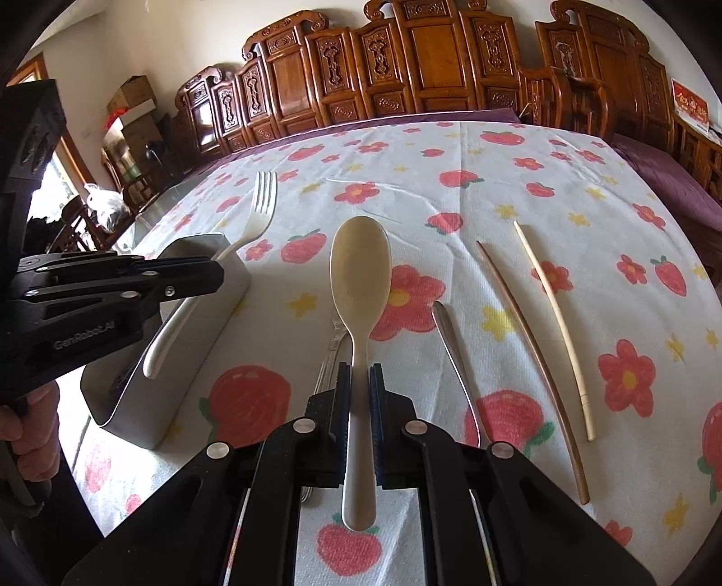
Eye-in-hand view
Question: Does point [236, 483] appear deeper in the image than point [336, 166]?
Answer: no

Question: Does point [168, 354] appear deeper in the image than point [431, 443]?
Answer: yes

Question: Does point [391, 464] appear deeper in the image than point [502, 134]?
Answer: no

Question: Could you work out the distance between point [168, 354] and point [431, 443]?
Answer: 19.7 cm

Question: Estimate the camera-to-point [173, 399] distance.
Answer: 17.9 cm

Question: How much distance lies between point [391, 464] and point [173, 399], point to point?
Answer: 19.6 cm

